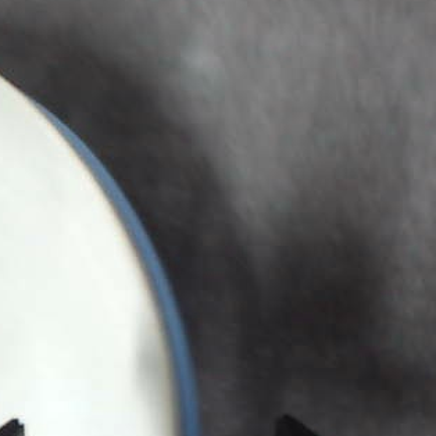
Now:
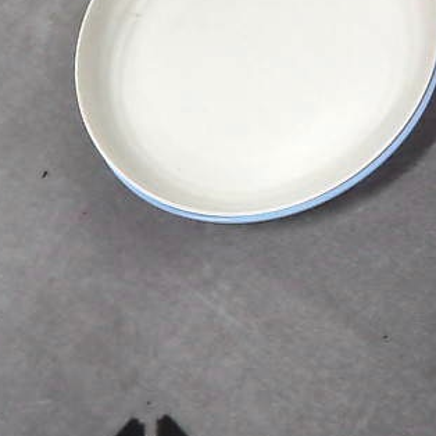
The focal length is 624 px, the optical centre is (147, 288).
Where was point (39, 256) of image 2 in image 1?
out of view
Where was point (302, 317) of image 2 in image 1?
out of view
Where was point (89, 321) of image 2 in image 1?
out of view
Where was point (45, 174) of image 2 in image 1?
out of view
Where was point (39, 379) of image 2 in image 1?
out of view
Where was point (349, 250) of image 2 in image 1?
out of view
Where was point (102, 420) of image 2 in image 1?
out of view
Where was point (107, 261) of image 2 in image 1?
out of view
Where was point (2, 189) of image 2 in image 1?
out of view
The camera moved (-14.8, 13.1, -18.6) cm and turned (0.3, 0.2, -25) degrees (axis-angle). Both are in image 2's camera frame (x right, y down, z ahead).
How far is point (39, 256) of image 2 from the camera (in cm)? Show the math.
Same point in image 1: out of view, so can't triangulate
Estimated depth ~ 39.4 cm
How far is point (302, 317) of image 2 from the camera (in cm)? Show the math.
Same point in image 1: out of view, so can't triangulate
Estimated depth ~ 32.8 cm
